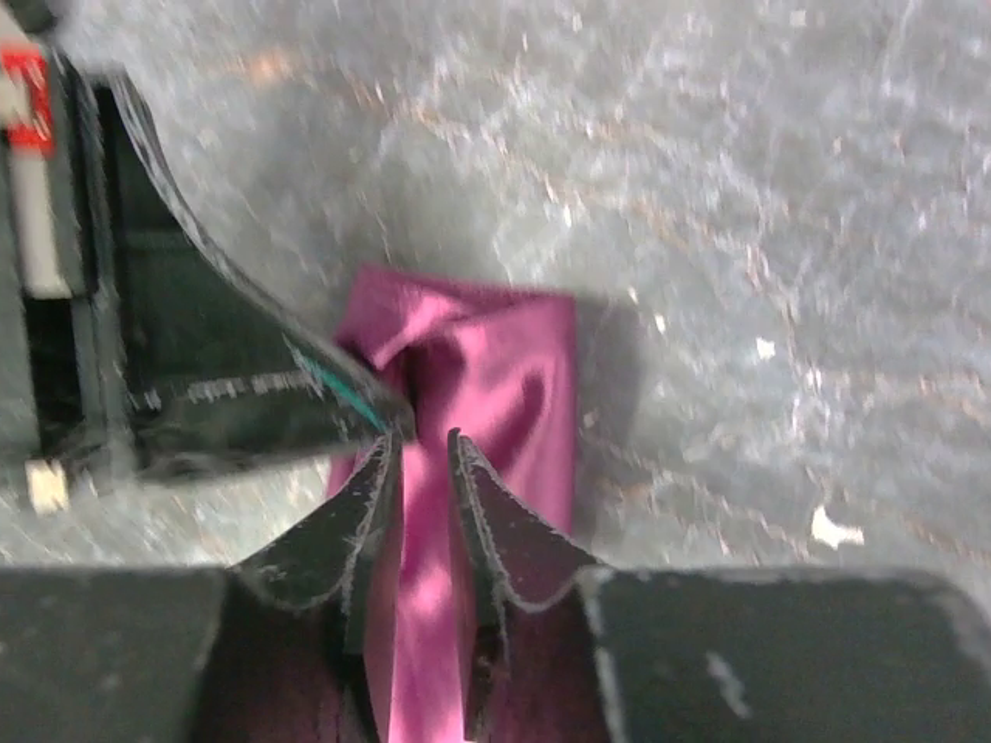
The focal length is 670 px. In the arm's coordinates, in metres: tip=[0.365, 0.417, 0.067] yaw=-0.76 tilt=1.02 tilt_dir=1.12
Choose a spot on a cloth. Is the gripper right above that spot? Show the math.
Cloth: at (469, 347)
Going straight down, the gripper lands at: (508, 440)
Gap right in the image: about 0.006 m (measured parallel to the ground, though from here the point appears left of the landing spot)
Gap up in the image: about 0.023 m
Image right, in the arm's axes = (cos(yaw), sin(yaw)) = (cos(-0.76), sin(-0.76)) = (0.725, -0.689)
Image up, in the arm's axes = (-sin(yaw), cos(yaw)) = (0.689, 0.725)
Move = gap right * image right + gap up * image up = 0.006 * (0.725, -0.689) + 0.023 * (0.689, 0.725) = (0.020, 0.013) m
New position = tip + move = (0.365, 0.417) + (0.020, 0.013) = (0.385, 0.430) m
Length of the move = sqrt(0.020^2 + 0.013^2) = 0.024 m
Lined up (within 0.02 m)? 0.024 >= 0.02, so no
